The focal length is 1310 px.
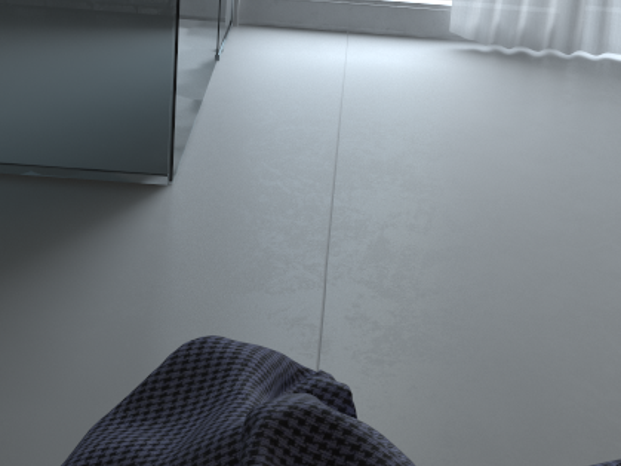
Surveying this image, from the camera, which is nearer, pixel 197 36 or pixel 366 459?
pixel 366 459

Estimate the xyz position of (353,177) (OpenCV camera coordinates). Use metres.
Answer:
(0.10, -0.13, 3.04)

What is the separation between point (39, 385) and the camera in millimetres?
2241

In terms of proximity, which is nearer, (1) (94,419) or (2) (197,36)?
(1) (94,419)

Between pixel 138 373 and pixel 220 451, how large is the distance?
4.17 feet

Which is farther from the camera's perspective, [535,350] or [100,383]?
[535,350]

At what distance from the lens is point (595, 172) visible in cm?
314

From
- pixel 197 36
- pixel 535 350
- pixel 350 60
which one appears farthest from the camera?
pixel 350 60

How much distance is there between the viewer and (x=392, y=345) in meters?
2.40

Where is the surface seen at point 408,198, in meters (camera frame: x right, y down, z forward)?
(0.22, -0.08, 2.96)

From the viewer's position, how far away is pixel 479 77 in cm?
371

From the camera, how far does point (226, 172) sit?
9.93ft

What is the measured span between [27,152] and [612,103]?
1.60 meters

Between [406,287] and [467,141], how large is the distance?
30.8 inches

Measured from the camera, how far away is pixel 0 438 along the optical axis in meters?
2.11

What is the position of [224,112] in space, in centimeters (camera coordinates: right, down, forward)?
(-22, -31, 336)

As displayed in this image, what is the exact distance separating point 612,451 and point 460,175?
106cm

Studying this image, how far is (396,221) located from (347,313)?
41 cm

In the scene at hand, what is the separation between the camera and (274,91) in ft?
11.5

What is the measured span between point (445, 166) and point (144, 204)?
0.73 m

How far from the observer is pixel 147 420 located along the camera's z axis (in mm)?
1161

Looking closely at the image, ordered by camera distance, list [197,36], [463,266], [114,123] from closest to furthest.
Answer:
[463,266] < [114,123] < [197,36]

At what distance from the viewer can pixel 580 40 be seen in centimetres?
394
